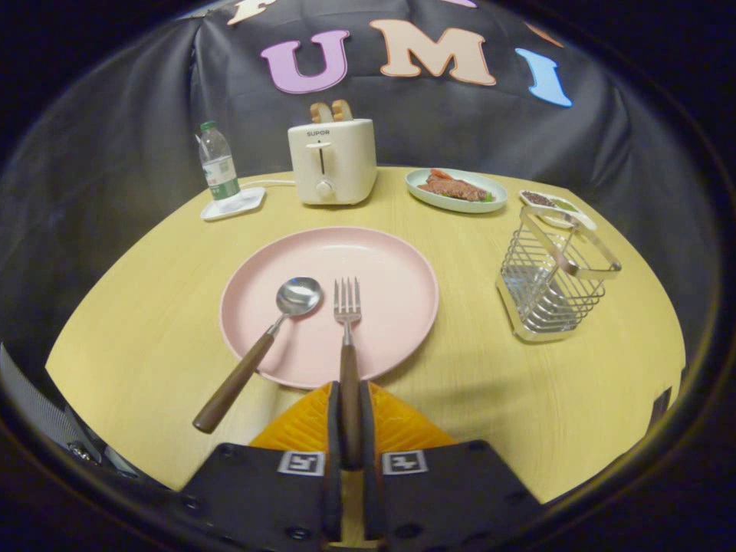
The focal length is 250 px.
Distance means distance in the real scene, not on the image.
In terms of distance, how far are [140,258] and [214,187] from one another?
23.0 centimetres

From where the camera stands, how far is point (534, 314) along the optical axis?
175 millimetres

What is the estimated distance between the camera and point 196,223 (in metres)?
0.441

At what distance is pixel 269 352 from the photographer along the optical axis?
20.0cm

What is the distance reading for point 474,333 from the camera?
217 mm

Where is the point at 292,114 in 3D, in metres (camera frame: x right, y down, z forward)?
(-0.224, -0.586, 0.604)

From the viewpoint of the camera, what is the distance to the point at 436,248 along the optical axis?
328 mm

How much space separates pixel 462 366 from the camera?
0.626ft

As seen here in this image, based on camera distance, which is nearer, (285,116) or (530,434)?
(530,434)

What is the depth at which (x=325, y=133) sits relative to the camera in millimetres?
327

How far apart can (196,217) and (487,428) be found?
2.143 feet

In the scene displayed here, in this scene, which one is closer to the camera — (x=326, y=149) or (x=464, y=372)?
(x=464, y=372)

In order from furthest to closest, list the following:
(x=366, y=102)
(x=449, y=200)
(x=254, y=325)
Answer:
(x=366, y=102)
(x=449, y=200)
(x=254, y=325)

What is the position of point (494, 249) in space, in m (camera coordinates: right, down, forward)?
(0.181, -0.045, 0.324)

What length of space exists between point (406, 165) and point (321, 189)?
17.52 inches

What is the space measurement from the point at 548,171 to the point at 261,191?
0.868 m

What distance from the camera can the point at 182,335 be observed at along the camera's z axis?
0.708ft
